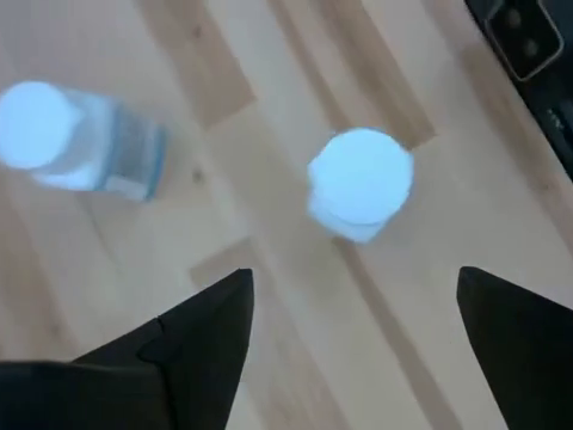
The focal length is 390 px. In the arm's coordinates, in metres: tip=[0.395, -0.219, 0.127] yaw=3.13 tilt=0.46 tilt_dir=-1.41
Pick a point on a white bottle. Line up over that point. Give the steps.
White bottle: pixel (68, 136)
Spot straight below the gripper: (355, 271)
Offset right in the image ≈ -0.124 m
Offset up in the image ≈ 0.062 m
Image right, in the arm's axes = (cos(yaw), sin(yaw)) = (cos(3.13), sin(3.13)) = (-1.000, 0.012)
Image up, in the arm's axes = (-sin(yaw), cos(yaw)) = (-0.012, -1.000)
Move = offset right × image right + offset up × image up = -0.124 × (-1.000, 0.012) + 0.062 × (-0.012, -1.000) = (0.123, -0.063) m
New position = tip + move = (0.395, -0.219) + (0.123, -0.063) = (0.518, -0.282) m
Distance to move = √(0.123² + (-0.063)²) = 0.138 m
Lined up to begin with (within 0.02 m)? 0.138 ≥ 0.02, so no
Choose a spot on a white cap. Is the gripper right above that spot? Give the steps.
White cap: pixel (34, 120)
Spot straight below the gripper: (355, 271)
Offset right in the image ≈ -0.141 m
Offset up in the image ≈ 0.069 m
Image right, in the arm's axes = (cos(yaw), sin(yaw)) = (cos(3.13), sin(3.13)) = (-1.000, 0.012)
Image up, in the arm's axes = (-sin(yaw), cos(yaw)) = (-0.012, -1.000)
Move = offset right × image right + offset up × image up = -0.141 × (-1.000, 0.012) + 0.069 × (-0.012, -1.000) = (0.140, -0.071) m
New position = tip + move = (0.395, -0.219) + (0.140, -0.071) = (0.535, -0.290) m
Distance to move = √(0.140² + (-0.071)²) = 0.157 m
Lined up (within 0.02 m)? 0.157 ≥ 0.02, so no
